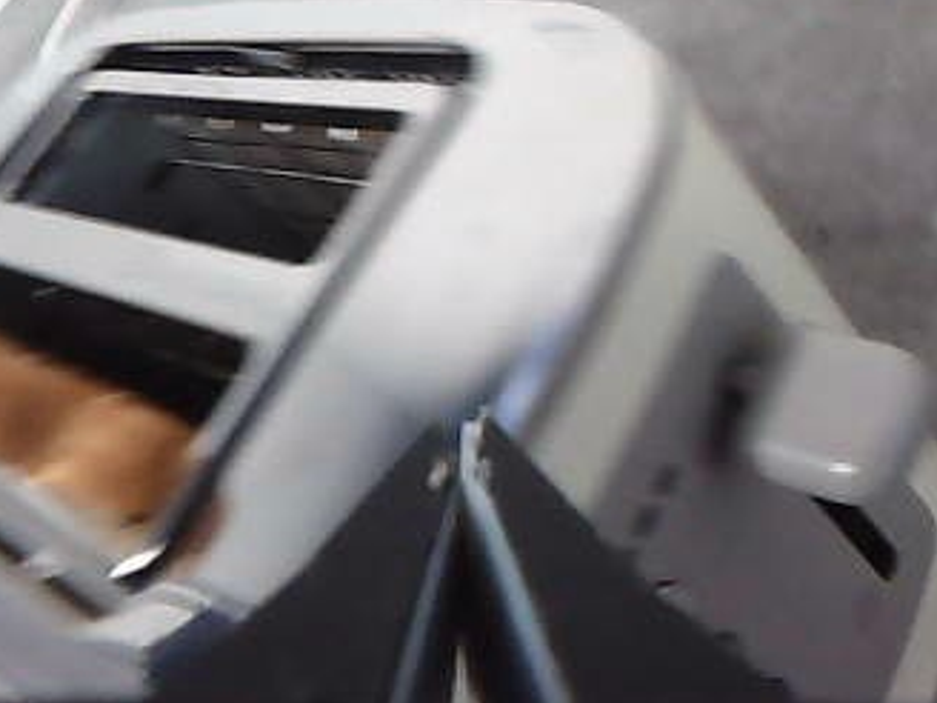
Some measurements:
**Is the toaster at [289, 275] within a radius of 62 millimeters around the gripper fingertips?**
No

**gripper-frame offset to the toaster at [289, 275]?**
Left by 32 millimeters; down by 24 millimeters; forward by 108 millimeters

